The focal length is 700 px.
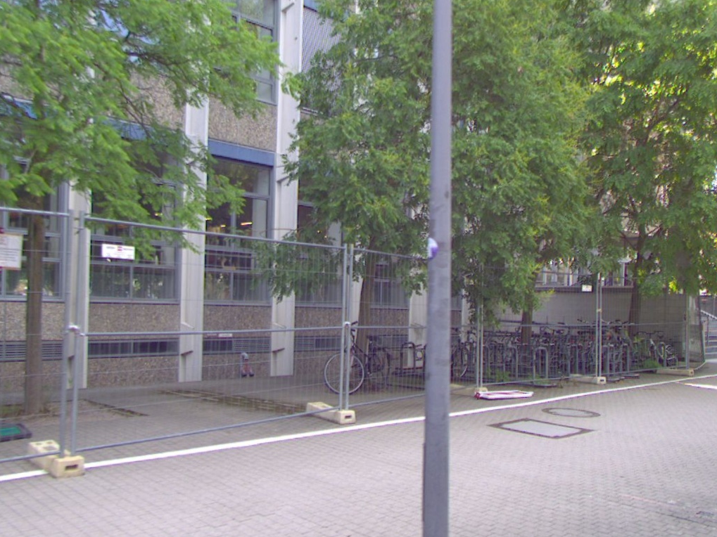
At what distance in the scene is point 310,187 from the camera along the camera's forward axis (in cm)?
1128

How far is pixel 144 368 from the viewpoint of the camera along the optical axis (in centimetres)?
1499

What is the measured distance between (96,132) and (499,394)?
6969mm

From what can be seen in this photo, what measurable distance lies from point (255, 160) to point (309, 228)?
252 inches

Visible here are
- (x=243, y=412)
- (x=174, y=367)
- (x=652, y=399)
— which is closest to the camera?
(x=243, y=412)

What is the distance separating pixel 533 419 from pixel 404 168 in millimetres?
3478

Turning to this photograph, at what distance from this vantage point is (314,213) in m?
11.3

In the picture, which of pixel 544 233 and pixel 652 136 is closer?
pixel 544 233

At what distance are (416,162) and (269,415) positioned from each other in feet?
12.2

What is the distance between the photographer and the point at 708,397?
37.5 feet

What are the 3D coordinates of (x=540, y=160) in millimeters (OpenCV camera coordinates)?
(2460, -1408, 9850)

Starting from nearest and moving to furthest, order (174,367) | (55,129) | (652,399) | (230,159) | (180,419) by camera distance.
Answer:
(55,129) < (180,419) < (652,399) < (174,367) < (230,159)

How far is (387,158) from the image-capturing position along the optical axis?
9315mm

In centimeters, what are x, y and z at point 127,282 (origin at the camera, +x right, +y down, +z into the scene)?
(-506, 30, 1496)

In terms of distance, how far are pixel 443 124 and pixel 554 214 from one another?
802 centimetres

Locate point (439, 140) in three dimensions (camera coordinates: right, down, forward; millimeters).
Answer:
(327, -502, 2935)

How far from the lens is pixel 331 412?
803 cm

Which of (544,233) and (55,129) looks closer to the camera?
(55,129)

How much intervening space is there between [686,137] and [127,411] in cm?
1140

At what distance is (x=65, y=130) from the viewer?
5713 millimetres

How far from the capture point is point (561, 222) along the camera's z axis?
10724 millimetres

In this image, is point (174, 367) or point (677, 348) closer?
point (174, 367)

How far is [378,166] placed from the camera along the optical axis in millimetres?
8853
